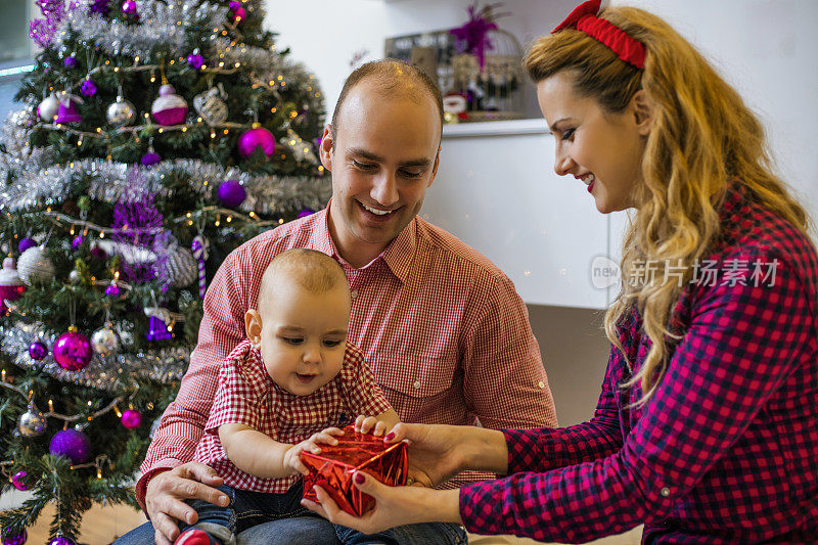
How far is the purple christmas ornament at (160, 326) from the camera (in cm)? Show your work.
Edge pixels: (154, 316), (154, 340)
Actual size ≈ 7.4 cm
Apparent size = 340 − 316 = 24 px
Focal length ≈ 750 px
Distance = focal length × actual size ÷ apparent size = 750 × 7.4 ÷ 24 = 231.2 cm
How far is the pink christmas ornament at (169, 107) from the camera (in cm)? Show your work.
Edge pixels: (169, 84), (169, 125)
Actual size ≈ 12.1 cm
Apparent size = 125 − 84 = 41 px
Distance = focal length × actual size ÷ apparent size = 750 × 12.1 ÷ 41 = 221.3 cm
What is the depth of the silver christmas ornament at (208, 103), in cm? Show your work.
Edge pixels: (206, 90), (218, 125)
Actual size ≈ 10.9 cm
Apparent size = √((218 − 206)² + (125 − 90)²) = 37 px
Distance = focal length × actual size ÷ apparent size = 750 × 10.9 ÷ 37 = 220.9 cm
